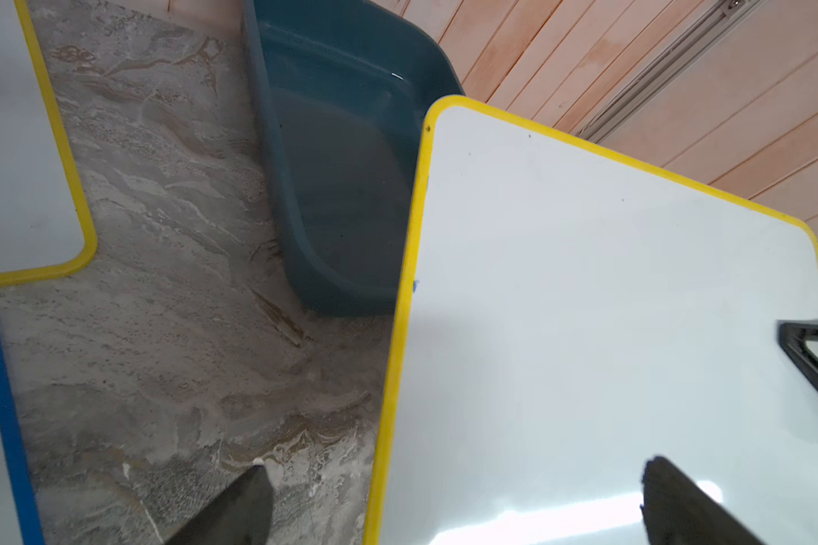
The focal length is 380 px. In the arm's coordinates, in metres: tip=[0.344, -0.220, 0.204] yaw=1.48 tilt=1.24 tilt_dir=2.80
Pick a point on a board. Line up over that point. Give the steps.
Board: at (600, 322)
Going straight down, the gripper lands at: (379, 503)
Offset right in the picture: about 0.090 m
Offset up in the picture: about 0.074 m
Picture right, in the arm's axes = (cos(yaw), sin(yaw)) = (cos(1.48), sin(1.48)) = (0.091, 0.996)
Picture up, in the arm's axes = (-sin(yaw), cos(yaw)) = (-0.996, 0.091)
Move = offset right * picture right + offset up * picture up = 0.090 * (0.091, 0.996) + 0.074 * (-0.996, 0.091) = (-0.066, 0.096) m
New position = tip + move = (0.344, -0.220) + (-0.066, 0.096) = (0.278, -0.124) m
Length of the move = sqrt((-0.066)^2 + 0.096^2) = 0.116 m
Lined up before moving (within 0.02 m)? 0.116 >= 0.02, so no
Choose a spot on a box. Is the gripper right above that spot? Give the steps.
Box: at (334, 146)
Going straight down, the gripper lands at: (379, 503)
Offset right in the picture: about -0.028 m
Offset up in the picture: about 0.316 m
Picture right, in the arm's axes = (cos(yaw), sin(yaw)) = (cos(1.48), sin(1.48)) = (0.091, 0.996)
Picture up, in the arm's axes = (-sin(yaw), cos(yaw)) = (-0.996, 0.091)
Move = offset right * picture right + offset up * picture up = -0.028 * (0.091, 0.996) + 0.316 * (-0.996, 0.091) = (-0.317, 0.001) m
New position = tip + move = (0.344, -0.220) + (-0.317, 0.001) = (0.027, -0.219) m
Length of the move = sqrt((-0.317)^2 + 0.001^2) = 0.317 m
Lined up (within 0.02 m)? 0.317 >= 0.02, so no
